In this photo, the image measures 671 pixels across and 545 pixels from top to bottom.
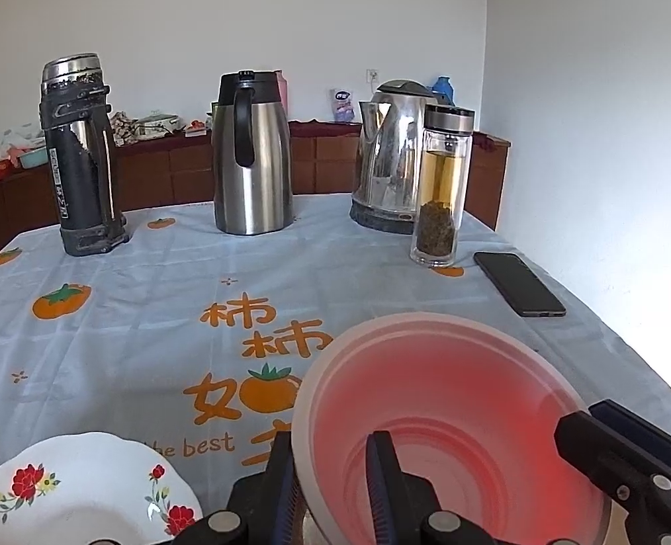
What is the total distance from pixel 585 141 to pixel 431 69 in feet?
4.021

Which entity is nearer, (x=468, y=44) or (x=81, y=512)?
(x=81, y=512)

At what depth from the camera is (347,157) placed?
2.290 metres

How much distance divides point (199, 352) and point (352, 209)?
420mm

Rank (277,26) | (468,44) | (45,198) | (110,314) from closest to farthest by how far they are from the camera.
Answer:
1. (110,314)
2. (45,198)
3. (277,26)
4. (468,44)

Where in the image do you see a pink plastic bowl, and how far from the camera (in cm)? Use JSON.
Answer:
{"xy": [457, 439], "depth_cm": 15.8}

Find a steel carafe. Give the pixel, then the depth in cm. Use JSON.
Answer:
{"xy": [252, 155], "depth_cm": 55.0}

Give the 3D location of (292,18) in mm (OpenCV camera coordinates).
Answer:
(-259, -1631, 2209)

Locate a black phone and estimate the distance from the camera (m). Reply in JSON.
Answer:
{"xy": [520, 284], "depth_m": 0.502}

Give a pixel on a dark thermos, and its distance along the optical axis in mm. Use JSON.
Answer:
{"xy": [80, 161], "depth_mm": 522}

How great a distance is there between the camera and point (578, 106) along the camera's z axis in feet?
5.463

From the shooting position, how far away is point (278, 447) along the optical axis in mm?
104

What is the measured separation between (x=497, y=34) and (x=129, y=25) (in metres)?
2.347

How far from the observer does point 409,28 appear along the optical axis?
2.333 m

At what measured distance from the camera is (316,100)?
8.154ft

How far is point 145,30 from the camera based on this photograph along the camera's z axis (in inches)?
81.08

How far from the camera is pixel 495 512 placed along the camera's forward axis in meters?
0.133

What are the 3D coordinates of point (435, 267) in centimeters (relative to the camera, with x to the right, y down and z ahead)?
(13.6, -0.9, 54.3)

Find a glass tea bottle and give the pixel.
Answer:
(441,188)

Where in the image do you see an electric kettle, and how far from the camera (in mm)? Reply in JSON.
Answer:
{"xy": [391, 155], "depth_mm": 634}

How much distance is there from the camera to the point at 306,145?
2.219 meters

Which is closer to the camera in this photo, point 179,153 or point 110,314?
point 110,314

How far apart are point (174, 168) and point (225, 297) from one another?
1935 mm
